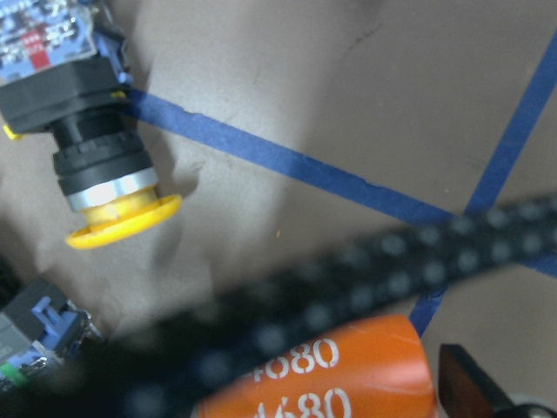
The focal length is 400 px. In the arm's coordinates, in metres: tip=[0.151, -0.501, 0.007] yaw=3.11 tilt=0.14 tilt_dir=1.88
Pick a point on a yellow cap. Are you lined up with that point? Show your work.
Yellow cap: at (132, 213)
Where the gripper would land: (312, 355)
Gap right in the image: about -0.057 m
Gap up in the image: about 0.065 m
Image right, in the arm's axes = (cos(yaw), sin(yaw)) = (cos(3.11), sin(3.11)) = (-1.000, 0.032)
Image up, in the arm's axes = (-sin(yaw), cos(yaw)) = (-0.032, -1.000)
Move = gap right * image right + gap up * image up = -0.057 * (-1.000, 0.032) + 0.065 * (-0.032, -1.000) = (0.055, -0.067) m
Goal = tip + move = (0.151, -0.501) + (0.055, -0.067) = (0.206, -0.568) m
Distance to move = sqrt(0.055^2 + (-0.067)^2) = 0.087 m
Lined up (within 0.02 m)? 0.087 >= 0.02, so no
